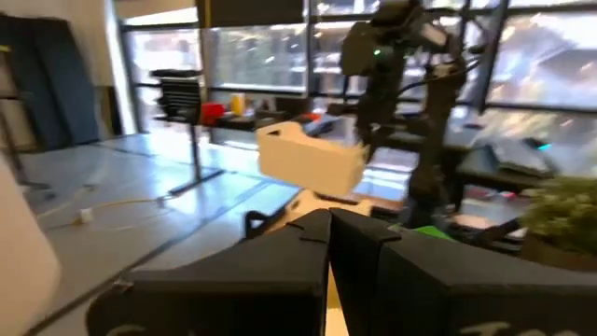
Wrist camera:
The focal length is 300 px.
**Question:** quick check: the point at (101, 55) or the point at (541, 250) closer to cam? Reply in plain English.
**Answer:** The point at (541, 250) is nearer.

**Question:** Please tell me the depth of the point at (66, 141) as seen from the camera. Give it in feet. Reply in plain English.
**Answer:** Close to 11.1 feet.

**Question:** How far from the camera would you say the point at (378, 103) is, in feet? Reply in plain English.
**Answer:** Maybe 1.8 feet.

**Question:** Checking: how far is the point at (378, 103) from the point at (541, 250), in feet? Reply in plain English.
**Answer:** 1.4 feet

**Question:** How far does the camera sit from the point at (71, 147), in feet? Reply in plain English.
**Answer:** Close to 11.8 feet.

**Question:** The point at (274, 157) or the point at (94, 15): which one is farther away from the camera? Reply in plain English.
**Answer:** Farther: the point at (94, 15)

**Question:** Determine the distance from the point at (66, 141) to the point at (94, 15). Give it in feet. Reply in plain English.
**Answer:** Straight line: 4.9 feet.

